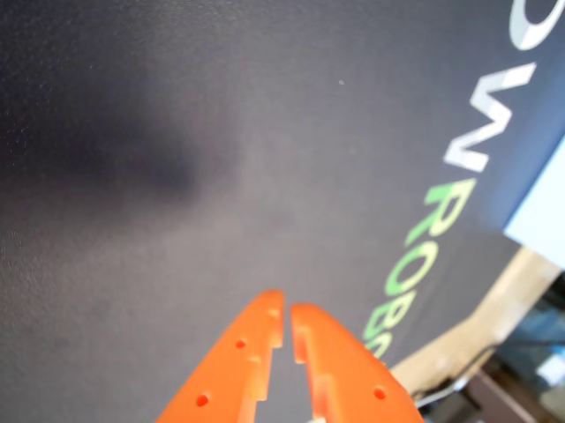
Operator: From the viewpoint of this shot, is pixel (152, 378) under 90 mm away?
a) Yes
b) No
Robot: b
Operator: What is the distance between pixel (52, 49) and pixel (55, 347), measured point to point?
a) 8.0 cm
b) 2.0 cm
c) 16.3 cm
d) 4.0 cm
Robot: c
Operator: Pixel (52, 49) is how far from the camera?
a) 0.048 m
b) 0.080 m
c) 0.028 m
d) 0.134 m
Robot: b
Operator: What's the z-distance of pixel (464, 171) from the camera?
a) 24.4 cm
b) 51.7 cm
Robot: a
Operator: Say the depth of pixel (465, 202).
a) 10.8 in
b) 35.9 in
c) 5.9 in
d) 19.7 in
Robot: a
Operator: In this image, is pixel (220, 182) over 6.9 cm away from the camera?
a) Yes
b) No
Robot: a
